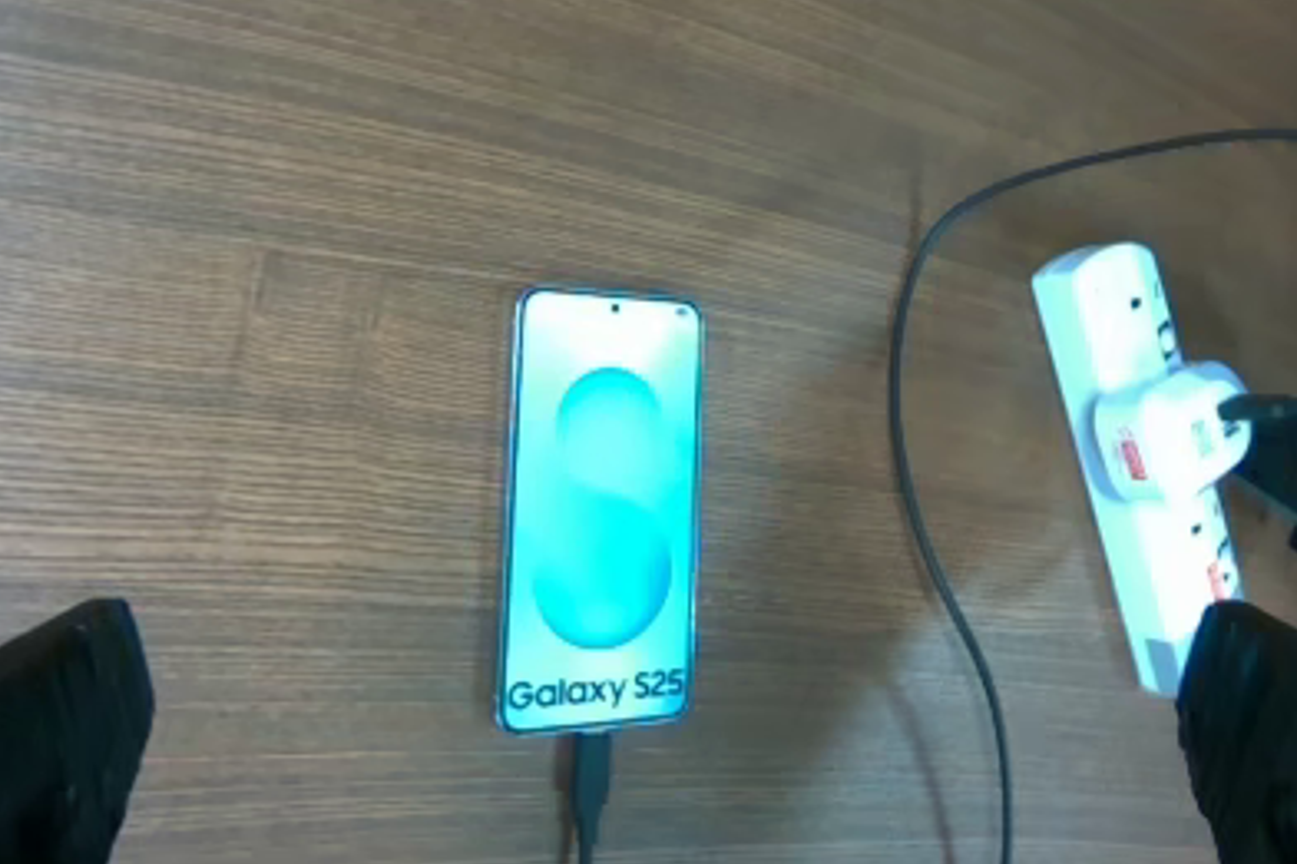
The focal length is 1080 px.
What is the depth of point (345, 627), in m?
0.331
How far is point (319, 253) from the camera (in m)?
0.338
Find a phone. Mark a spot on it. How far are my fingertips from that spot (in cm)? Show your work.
Where the fingertips would meet: at (666, 657), depth ≈ 9.5 cm
Phone: at (597, 600), depth ≈ 36.2 cm
Forward = object depth - fingertip depth = 36.2 - 9.5 = 26.7 cm
Right of the fingertips ≈ -2.6 cm
Down from the fingertips ≈ 7.5 cm
Total distance = √(forward² + right² + down²) = √(26.7² + (-2.6)² + 7.5²) = 27.9 cm
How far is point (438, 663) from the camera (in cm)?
34.3
